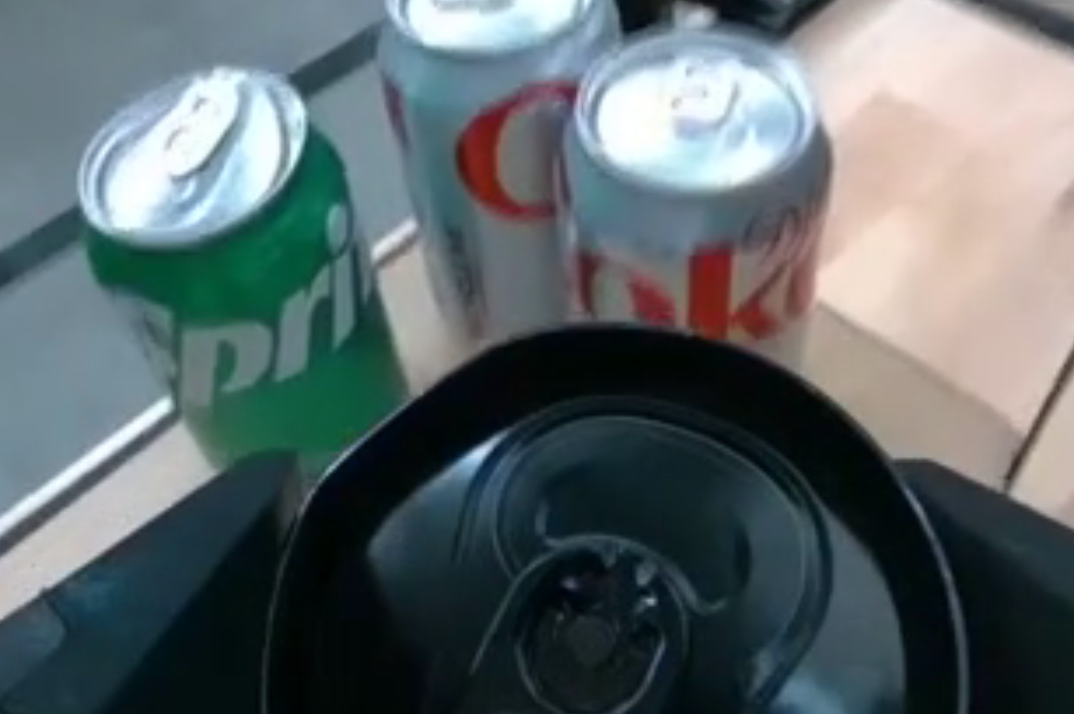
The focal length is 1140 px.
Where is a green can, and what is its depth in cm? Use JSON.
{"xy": [218, 208], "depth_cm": 25.1}
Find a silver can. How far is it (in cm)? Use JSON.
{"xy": [701, 159], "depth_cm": 24.7}
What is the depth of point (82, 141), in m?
1.782
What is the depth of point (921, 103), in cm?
48.3
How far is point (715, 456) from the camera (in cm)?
9.1
